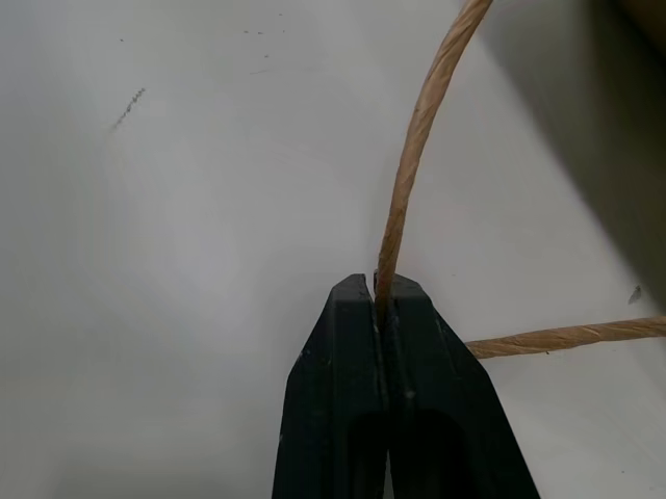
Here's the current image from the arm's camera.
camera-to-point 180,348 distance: 0.10 metres.
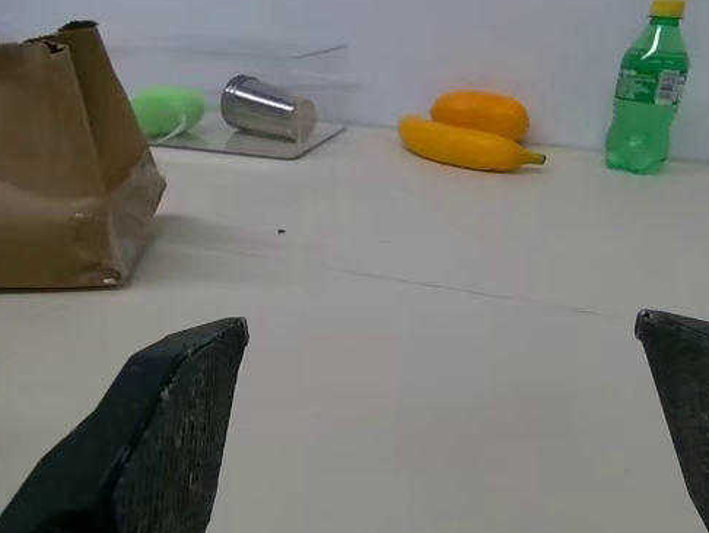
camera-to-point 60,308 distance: 0.30 metres.
